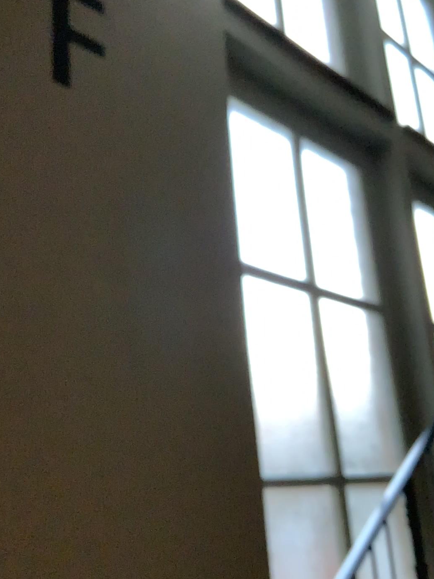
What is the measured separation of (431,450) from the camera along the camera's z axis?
331 centimetres

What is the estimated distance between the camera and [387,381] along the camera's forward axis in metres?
3.70

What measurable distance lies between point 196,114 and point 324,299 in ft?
4.51

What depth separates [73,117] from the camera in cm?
206

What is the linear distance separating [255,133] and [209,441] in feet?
5.65

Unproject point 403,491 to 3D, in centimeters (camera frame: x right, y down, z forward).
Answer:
(72, 77, 265)

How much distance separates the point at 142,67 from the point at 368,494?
216cm

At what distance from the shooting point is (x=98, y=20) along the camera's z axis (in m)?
2.26

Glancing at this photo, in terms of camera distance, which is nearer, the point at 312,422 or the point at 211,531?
the point at 211,531

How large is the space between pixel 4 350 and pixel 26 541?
17.7 inches

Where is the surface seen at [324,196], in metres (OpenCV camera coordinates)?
(0.59, -0.51, 3.71)

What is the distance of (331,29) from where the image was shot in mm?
4346

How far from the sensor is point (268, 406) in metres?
2.91

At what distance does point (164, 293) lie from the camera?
216 cm

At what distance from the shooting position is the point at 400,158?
416 centimetres

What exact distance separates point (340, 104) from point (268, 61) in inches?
26.1

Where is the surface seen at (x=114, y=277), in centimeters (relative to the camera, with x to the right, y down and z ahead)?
(-30, -3, 202)

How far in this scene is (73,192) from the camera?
6.49ft

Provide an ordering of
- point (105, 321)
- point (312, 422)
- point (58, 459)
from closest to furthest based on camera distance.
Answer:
point (58, 459), point (105, 321), point (312, 422)

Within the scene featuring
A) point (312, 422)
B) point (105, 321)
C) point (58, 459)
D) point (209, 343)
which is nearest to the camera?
point (58, 459)

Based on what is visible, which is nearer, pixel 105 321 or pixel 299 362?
pixel 105 321

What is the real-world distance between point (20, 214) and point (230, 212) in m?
0.92

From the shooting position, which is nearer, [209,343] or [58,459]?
[58,459]
